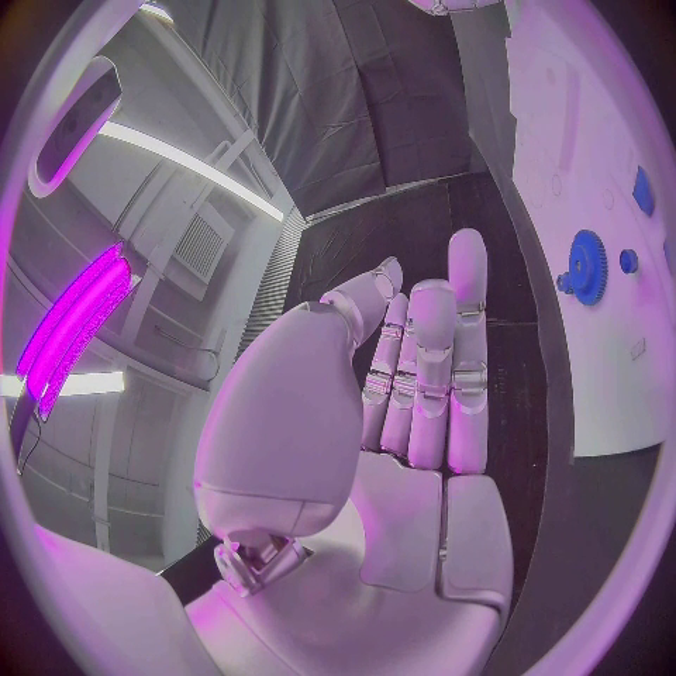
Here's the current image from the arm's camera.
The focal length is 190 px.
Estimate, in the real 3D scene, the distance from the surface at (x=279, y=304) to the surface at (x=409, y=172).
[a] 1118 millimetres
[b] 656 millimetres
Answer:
a
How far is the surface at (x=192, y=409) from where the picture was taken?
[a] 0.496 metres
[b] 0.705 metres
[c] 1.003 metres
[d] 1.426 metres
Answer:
d
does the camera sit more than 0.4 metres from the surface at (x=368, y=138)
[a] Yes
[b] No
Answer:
a
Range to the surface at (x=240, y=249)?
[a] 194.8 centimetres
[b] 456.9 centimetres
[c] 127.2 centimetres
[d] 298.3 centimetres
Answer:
a
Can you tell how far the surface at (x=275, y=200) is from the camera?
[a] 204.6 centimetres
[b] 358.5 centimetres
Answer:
a
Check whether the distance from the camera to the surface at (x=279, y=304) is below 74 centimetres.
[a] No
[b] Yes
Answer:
a
